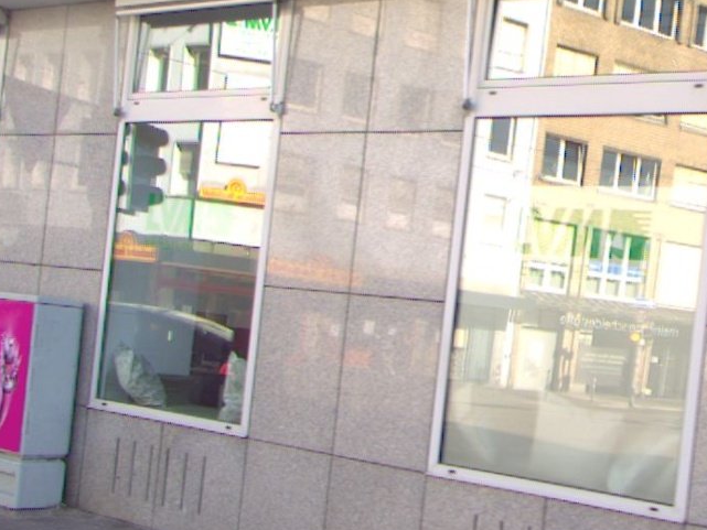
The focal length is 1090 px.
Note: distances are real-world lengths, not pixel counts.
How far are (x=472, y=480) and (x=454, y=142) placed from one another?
1.69m

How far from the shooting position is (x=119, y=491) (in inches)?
283

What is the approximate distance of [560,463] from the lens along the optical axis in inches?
203

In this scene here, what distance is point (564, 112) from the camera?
17.5 ft

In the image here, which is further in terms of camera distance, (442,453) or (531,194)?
(531,194)

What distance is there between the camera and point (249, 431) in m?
6.51

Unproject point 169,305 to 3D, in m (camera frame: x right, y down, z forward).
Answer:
(-1.23, 0.29, 7.91)

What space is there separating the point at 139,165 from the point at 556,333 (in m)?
3.55

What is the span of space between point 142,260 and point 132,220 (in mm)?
268

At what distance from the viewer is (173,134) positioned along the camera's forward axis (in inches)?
312

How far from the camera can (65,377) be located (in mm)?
7494

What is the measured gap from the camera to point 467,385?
19.0 ft

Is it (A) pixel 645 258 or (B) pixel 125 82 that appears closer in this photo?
(A) pixel 645 258

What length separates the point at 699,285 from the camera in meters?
4.63

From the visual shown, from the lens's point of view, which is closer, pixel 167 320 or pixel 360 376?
pixel 360 376

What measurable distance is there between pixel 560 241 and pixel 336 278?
4.74 feet

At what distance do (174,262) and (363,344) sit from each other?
92.4 inches

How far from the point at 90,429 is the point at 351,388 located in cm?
224

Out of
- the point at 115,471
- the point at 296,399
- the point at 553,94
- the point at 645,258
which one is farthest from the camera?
the point at 115,471

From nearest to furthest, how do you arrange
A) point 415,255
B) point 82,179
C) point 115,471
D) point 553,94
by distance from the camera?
point 553,94
point 415,255
point 115,471
point 82,179

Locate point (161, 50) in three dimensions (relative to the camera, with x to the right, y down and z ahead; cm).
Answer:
(-123, -136, 782)

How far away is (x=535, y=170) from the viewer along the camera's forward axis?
620cm

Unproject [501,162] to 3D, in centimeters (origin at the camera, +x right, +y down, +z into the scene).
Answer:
(81, -54, 597)
